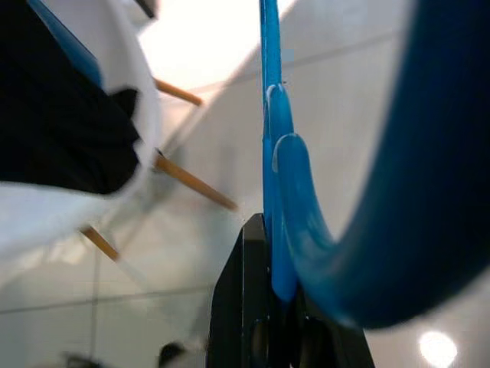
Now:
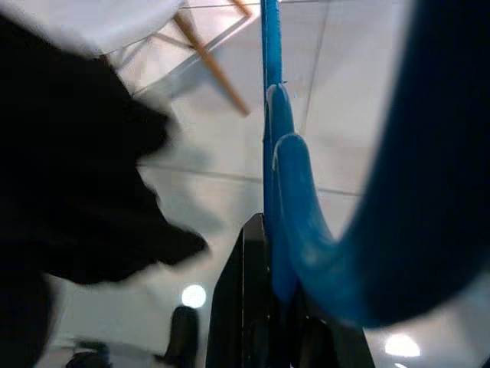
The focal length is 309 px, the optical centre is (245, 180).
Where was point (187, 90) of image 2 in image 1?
[161, 198]
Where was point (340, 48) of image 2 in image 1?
[306, 117]
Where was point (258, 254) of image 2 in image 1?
on the gripper
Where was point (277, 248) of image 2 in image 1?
on the gripper
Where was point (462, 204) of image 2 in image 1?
on the gripper
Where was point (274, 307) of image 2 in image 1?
on the gripper
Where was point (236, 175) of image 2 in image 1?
hidden
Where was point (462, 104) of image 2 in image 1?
on the gripper
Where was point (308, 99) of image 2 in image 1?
hidden
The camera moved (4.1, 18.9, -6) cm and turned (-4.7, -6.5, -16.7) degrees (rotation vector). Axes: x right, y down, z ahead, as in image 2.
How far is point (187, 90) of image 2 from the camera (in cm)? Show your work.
In image 1: (161, 198)
Lens distortion: small
With the camera's turn undone = (161, 198) rotated by (4.7, 6.5, 16.7) degrees = (199, 154)
Shift in y = 154 − 90 = 64 px
Pixels from centre = 154 − 180 = -26 px
Depth = (focal length × move down − pixels from centre × move ahead) / shift = (309 × 18.9 − (-26) × (-6)) / 64 = (5840.1 − 156) / 64 = 5684.1 / 64 = 88.8 cm
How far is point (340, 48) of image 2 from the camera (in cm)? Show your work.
In image 1: (306, 117)
Lens distortion: small
With the camera's turn undone = (306, 117) rotated by (4.7, 6.5, 16.7) degrees = (365, 115)
Shift in y = 115 − 48 = 67 px
Pixels from centre = 115 − 180 = -65 px
Depth = (focal length × move down − pixels from centre × move ahead) / shift = (309 × 18.9 − (-65) × (-6)) / 67 = (5840.1 − 390) / 67 = 5450.1 / 67 = 81.3 cm
